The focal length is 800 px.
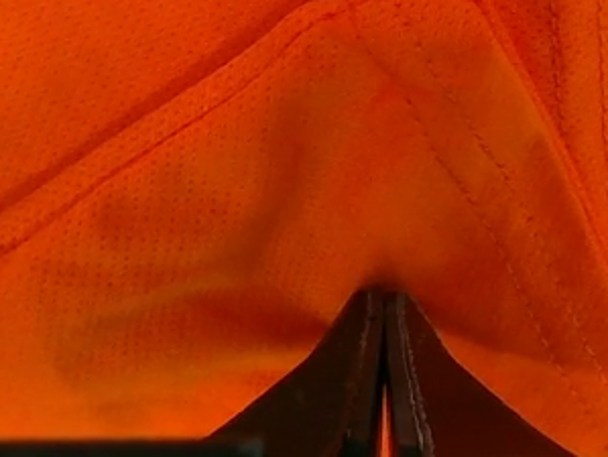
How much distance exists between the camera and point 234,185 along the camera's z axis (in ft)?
0.422

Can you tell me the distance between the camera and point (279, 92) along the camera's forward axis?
0.393 ft

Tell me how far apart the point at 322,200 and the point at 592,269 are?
0.050 metres

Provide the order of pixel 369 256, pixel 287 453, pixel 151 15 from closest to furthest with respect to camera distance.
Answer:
pixel 287 453, pixel 151 15, pixel 369 256

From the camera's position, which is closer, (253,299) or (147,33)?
(147,33)

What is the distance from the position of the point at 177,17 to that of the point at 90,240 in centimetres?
4.0

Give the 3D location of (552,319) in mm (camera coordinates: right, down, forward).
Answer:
(46, 17, 145)

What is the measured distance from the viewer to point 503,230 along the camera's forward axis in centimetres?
13.5

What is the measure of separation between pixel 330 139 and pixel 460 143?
0.021 metres

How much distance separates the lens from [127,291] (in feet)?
0.462

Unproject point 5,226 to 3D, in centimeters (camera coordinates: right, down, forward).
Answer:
(-4.7, 0.0, 13.3)

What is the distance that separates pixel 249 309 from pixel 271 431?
6.2 cm

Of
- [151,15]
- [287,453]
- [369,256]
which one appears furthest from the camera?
[369,256]

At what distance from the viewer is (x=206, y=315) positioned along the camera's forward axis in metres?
0.146

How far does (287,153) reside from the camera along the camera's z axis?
12.7 centimetres

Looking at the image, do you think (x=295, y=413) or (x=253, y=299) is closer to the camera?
(x=295, y=413)

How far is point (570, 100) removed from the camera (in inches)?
4.82

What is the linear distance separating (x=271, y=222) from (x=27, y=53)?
1.77 inches

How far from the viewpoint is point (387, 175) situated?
5.19 inches

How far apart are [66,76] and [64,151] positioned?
1.3cm

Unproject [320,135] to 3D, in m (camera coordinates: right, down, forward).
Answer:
(0.003, -0.015, 0.126)

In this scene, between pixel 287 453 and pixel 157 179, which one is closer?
pixel 287 453

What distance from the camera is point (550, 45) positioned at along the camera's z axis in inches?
4.66
